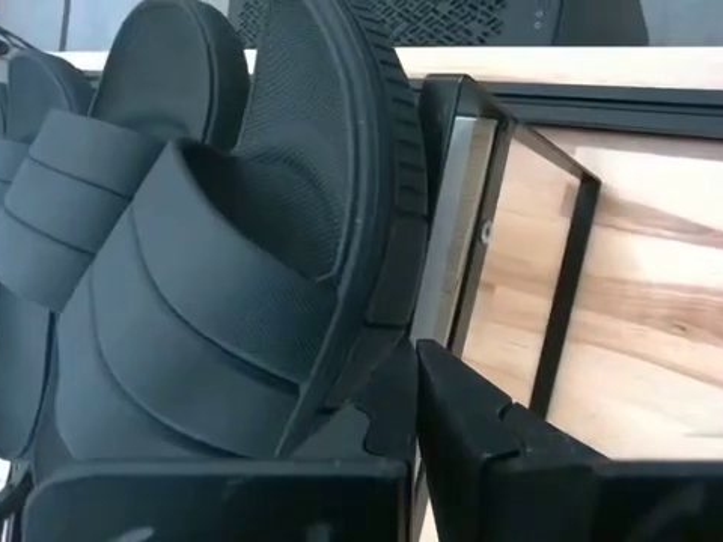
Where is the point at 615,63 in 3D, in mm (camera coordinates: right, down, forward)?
(136, -111, 259)

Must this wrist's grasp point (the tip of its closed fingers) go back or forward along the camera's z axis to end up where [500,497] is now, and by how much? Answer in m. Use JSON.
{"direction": "back", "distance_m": 0.053}

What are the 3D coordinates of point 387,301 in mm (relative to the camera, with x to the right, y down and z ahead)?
(6, 8, 121)

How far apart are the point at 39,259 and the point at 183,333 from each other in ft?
0.283

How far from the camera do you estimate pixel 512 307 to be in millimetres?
294

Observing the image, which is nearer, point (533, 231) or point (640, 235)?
point (640, 235)

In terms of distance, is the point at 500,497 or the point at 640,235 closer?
the point at 500,497

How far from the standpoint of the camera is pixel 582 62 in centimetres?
26.9

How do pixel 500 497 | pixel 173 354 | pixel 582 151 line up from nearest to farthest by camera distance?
pixel 500 497
pixel 173 354
pixel 582 151

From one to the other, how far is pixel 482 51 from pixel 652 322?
0.188 meters

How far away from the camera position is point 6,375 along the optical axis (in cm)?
29.6

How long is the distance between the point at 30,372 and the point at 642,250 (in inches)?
13.46

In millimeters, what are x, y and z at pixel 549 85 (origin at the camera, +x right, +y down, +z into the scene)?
(104, -103, 270)

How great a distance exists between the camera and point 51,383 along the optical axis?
26.2cm

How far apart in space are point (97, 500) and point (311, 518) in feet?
0.052

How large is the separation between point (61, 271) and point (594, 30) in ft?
2.226

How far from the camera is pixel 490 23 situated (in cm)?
58.2

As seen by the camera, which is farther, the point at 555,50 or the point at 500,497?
the point at 555,50

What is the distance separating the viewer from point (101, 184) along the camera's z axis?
0.172 metres

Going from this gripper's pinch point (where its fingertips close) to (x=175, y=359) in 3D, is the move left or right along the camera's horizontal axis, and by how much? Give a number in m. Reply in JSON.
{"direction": "left", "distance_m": 0.062}

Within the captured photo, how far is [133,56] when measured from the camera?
0.693 feet

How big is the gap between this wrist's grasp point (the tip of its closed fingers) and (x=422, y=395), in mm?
24

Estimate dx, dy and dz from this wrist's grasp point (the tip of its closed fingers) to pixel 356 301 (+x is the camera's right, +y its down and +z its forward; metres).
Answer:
(-0.013, -0.012, 0.010)

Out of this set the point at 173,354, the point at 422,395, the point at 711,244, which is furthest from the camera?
the point at 711,244

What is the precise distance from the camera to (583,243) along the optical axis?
27.1 cm

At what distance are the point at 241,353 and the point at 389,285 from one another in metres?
0.042

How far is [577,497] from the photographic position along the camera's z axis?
0.039 metres
